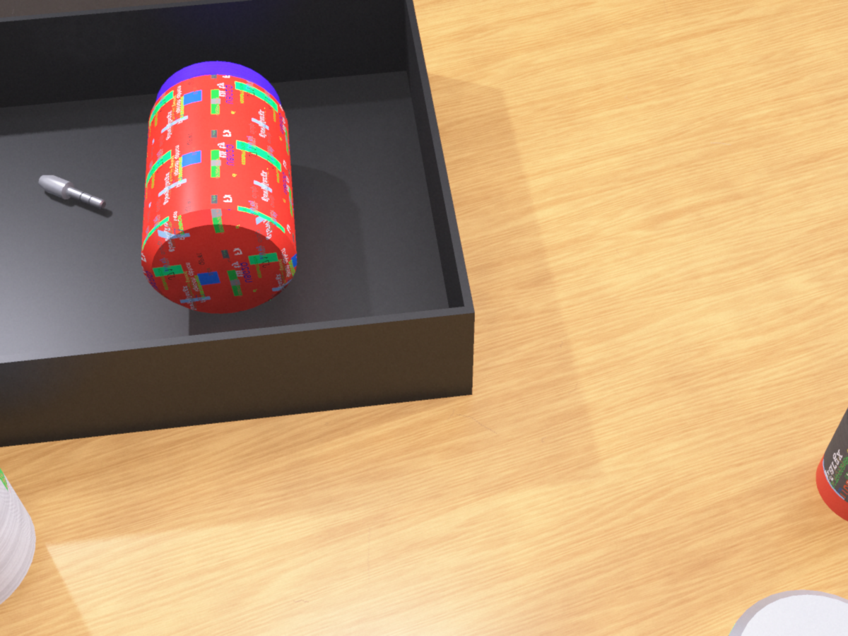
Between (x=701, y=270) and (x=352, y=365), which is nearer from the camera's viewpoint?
(x=352, y=365)

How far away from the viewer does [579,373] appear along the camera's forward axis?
0.63 metres

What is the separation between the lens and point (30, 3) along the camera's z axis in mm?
992

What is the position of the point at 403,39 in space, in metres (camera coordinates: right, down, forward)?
(-0.015, -0.202, 0.782)

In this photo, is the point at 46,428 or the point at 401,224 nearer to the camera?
the point at 46,428

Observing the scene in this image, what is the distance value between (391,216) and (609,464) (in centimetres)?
22.5

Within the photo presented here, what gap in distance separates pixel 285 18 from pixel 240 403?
0.987ft

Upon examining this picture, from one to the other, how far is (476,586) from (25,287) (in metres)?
0.34

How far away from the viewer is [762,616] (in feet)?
1.38

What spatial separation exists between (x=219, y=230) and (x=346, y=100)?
0.22 meters

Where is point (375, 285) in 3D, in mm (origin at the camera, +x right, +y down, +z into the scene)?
(-30, -20, 672)

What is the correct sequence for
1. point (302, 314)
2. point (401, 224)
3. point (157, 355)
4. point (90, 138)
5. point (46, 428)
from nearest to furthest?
point (157, 355) → point (46, 428) → point (302, 314) → point (401, 224) → point (90, 138)

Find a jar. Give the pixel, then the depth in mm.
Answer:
[218,191], 600 mm

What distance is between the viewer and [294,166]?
74.1 centimetres

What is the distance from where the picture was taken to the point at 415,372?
0.60m

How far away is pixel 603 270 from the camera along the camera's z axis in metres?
0.68

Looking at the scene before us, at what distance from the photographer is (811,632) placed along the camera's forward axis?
0.41m

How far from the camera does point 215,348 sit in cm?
56.0
